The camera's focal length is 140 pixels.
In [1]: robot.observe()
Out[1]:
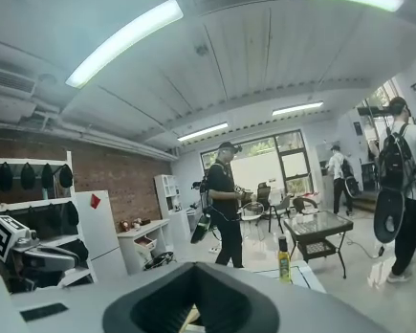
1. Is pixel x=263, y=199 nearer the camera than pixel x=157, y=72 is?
No
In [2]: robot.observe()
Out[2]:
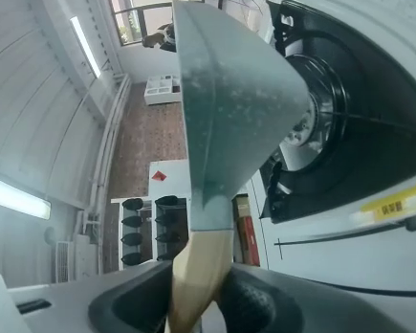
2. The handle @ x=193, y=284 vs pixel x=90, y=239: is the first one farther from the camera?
No
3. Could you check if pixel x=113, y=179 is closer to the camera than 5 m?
Yes
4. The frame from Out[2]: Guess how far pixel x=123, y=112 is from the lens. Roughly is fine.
3.2 m
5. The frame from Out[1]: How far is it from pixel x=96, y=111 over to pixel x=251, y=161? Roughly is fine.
4.2 m
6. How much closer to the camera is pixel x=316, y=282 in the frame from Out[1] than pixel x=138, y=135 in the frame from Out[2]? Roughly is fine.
2.5 m
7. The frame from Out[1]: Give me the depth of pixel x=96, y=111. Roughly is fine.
2.0 m
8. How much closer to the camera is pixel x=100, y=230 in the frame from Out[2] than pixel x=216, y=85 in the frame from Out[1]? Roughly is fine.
0.5 m
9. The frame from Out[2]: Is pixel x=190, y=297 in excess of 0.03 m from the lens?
Yes
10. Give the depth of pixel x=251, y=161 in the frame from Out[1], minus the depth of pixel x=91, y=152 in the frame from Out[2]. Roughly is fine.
2.2 m
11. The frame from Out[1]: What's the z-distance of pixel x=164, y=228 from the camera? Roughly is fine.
2.9 m
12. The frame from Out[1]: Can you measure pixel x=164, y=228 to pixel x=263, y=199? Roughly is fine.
2.8 m
